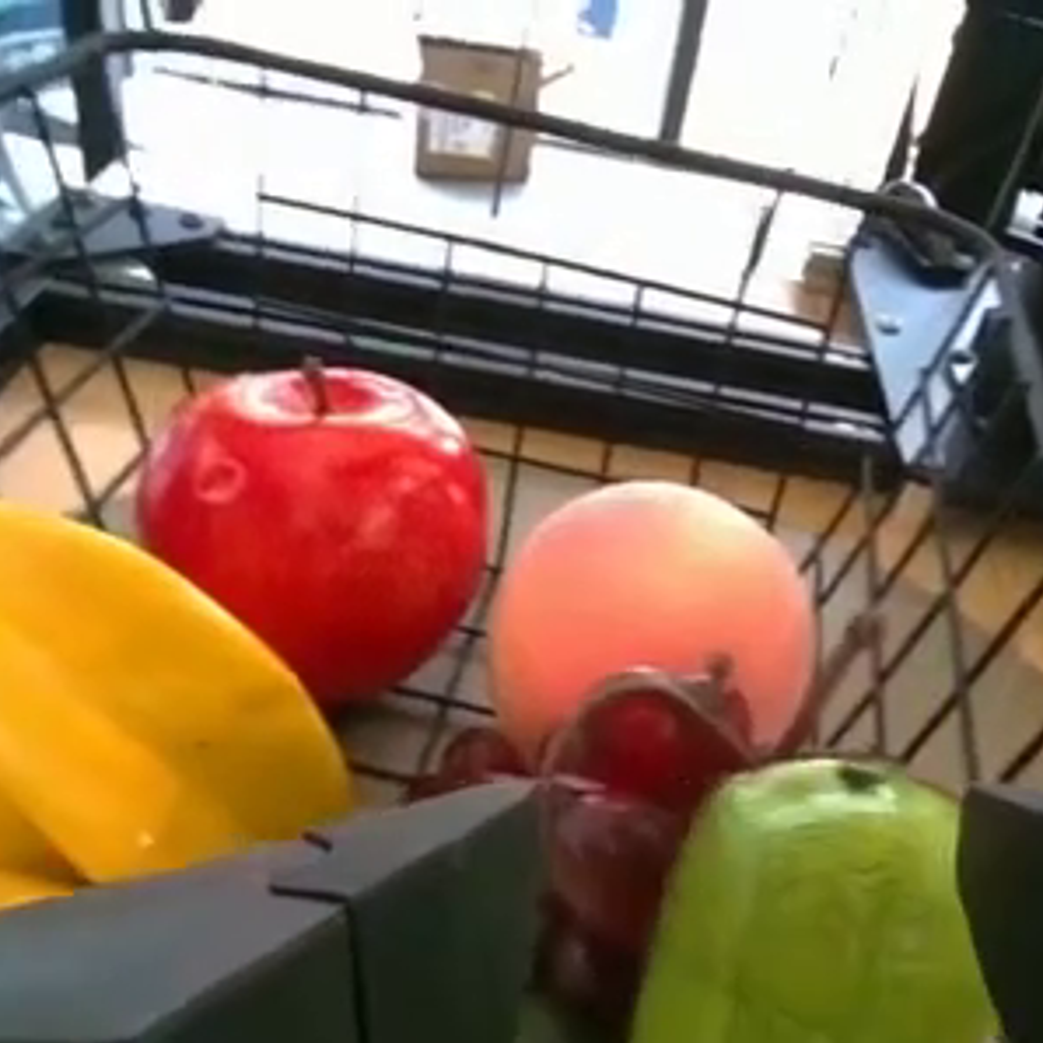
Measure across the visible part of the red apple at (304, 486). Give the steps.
True span ≈ 7.7 cm
Opposite edges: (201, 394), (454, 621)
Apparent span = √((454 - 201)² + (621 - 394)²) = 340 px
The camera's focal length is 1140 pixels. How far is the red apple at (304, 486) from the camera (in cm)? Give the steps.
Depth = focal length · true span / apparent span = 1140 · 7.7 / 340 = 25.8 cm
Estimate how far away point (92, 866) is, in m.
0.186
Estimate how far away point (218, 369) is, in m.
0.397
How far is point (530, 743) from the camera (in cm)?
25.0
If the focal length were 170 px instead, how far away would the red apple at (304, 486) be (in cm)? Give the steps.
Depth = focal length · true span / apparent span = 170 · 7.7 / 340 = 3.9 cm
